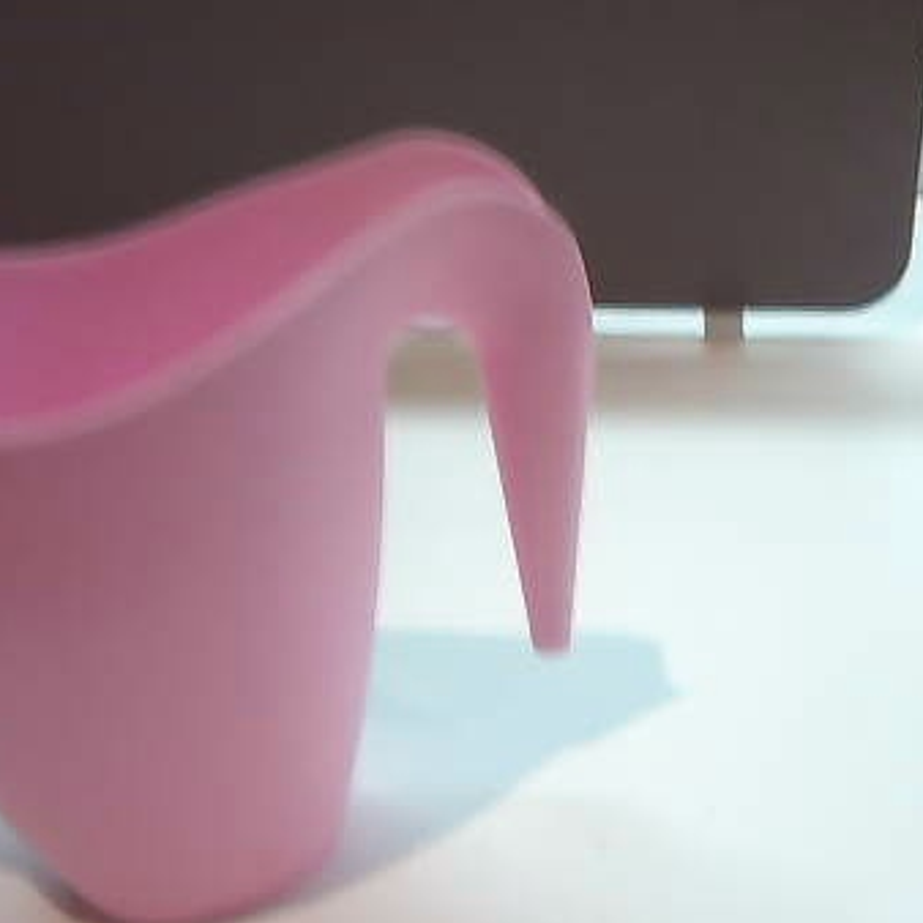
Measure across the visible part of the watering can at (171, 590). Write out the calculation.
Actual size ≈ 20.5 cm
Edges: (137, 228), (203, 919)
Apparent size = √((203 − 137)² + (919 − 228)²) = 694 px
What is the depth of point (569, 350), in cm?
33.4
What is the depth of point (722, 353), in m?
0.71
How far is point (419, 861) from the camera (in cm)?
39.8
